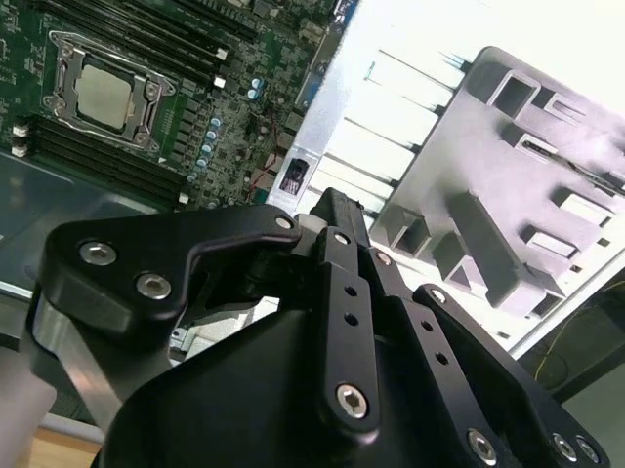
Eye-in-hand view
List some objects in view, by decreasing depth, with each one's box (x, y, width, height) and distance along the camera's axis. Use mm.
green motherboard: [0, 0, 337, 210], 329 mm
silver CPU processor: [44, 31, 132, 120], 318 mm
metal server chassis: [21, 189, 588, 279], 73 mm

